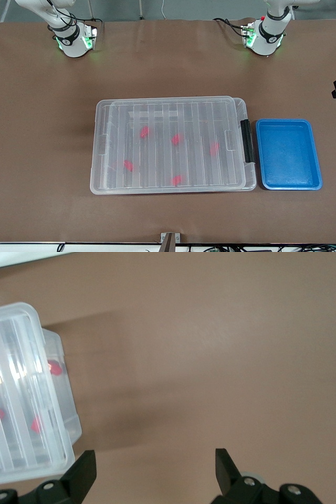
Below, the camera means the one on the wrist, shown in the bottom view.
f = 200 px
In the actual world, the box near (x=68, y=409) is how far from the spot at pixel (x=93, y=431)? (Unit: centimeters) 10.4
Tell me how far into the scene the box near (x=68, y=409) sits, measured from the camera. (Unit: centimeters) 60.4
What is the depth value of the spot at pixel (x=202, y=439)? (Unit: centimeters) 61.9
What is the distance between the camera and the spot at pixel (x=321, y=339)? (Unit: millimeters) 564
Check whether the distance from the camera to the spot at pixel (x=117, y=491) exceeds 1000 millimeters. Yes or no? No.
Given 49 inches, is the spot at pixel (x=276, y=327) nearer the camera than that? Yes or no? Yes.
